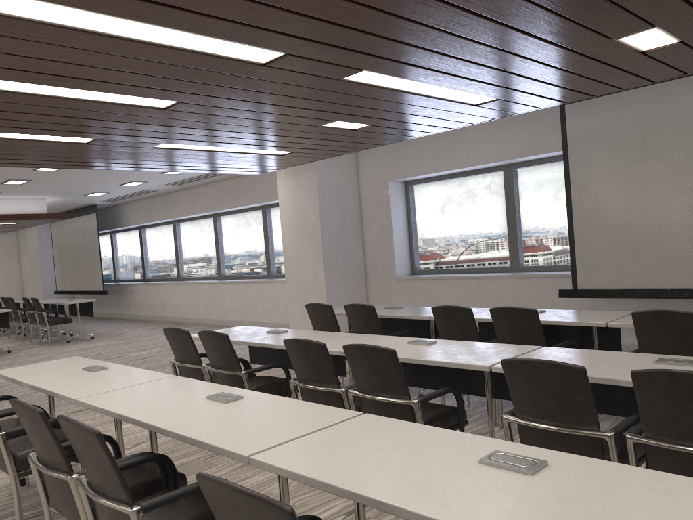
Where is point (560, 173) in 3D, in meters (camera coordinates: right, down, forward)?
(2.65, -1.07, 7.42)

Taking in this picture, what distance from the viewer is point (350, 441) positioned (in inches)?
82.2

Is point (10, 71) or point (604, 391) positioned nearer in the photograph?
point (10, 71)

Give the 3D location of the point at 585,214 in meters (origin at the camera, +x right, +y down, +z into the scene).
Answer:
(2.46, -0.47, 6.17)

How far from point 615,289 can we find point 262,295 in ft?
22.1

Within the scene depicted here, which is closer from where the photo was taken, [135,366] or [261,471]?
[261,471]

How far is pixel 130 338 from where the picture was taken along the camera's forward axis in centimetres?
1154

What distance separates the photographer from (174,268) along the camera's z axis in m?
14.3

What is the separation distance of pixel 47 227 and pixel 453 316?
15.9m

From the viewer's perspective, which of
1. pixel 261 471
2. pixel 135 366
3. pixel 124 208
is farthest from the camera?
pixel 124 208

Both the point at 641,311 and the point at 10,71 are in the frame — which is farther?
the point at 641,311

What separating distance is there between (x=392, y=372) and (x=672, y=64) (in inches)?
109

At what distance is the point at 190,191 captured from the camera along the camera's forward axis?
12767 mm

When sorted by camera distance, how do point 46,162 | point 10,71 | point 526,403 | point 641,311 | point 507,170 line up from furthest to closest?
1. point 507,170
2. point 46,162
3. point 641,311
4. point 10,71
5. point 526,403

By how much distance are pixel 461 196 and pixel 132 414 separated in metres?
6.52

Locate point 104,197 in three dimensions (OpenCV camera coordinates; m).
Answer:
(-5.36, -1.39, 13.29)

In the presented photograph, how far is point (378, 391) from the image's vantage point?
3.22 meters

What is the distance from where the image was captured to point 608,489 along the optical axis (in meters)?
1.55

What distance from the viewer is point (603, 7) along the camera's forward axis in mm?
2774

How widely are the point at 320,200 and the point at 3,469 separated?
6.00 metres

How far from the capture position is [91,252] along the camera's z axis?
1512cm

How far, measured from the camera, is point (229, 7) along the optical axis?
2439mm

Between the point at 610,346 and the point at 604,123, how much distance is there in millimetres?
2452
